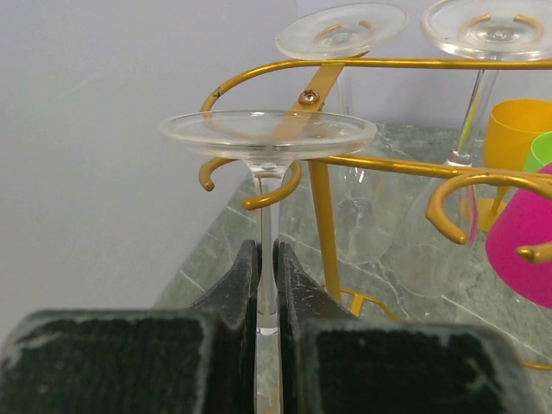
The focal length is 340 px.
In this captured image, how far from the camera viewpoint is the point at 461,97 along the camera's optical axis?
2.225 ft

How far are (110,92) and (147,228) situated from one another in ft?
0.59

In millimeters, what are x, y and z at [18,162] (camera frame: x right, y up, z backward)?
(-228, 42, -297)

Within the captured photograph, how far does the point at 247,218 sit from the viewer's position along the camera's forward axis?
0.59 meters

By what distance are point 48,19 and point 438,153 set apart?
61.1cm

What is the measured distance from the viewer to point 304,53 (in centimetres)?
17.2

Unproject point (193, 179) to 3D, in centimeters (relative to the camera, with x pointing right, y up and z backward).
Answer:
(-12.7, 4.6, -52.7)

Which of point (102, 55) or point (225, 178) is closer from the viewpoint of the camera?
point (102, 55)

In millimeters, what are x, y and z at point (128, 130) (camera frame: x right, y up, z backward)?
(-174, 93, -397)

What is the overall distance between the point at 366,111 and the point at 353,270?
1.495 feet

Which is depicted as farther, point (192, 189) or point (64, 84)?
point (192, 189)

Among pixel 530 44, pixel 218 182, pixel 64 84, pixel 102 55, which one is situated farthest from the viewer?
pixel 218 182

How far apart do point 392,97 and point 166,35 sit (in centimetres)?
50.8

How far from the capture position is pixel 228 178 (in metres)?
0.62

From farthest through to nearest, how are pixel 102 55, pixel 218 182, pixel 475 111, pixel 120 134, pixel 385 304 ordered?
pixel 218 182 > pixel 385 304 > pixel 120 134 > pixel 102 55 > pixel 475 111

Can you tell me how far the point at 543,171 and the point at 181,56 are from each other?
1.380 ft

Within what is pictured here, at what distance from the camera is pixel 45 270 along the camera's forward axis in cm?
33.9

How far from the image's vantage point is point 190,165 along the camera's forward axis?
51.3 cm

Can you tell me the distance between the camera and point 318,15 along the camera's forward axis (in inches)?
7.64

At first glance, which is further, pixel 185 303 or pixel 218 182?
pixel 218 182

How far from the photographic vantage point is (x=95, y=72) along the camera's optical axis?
0.34 m

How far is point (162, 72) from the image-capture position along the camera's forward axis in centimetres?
42.6

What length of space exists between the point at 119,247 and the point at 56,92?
0.19 m
